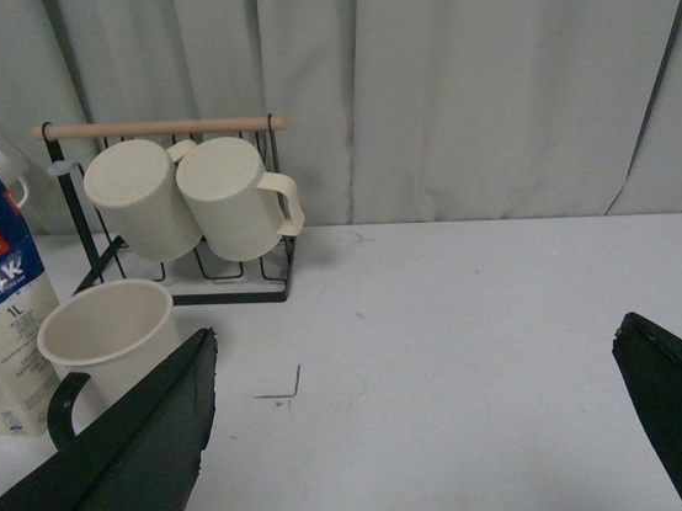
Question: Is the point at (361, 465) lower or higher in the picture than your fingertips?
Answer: Lower.

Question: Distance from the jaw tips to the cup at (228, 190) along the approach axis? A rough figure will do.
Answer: 12 inches.

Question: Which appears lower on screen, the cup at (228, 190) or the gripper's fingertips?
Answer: The gripper's fingertips.

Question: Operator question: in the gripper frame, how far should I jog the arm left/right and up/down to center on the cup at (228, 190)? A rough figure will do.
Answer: Left: 5 inches / down: 4 inches.

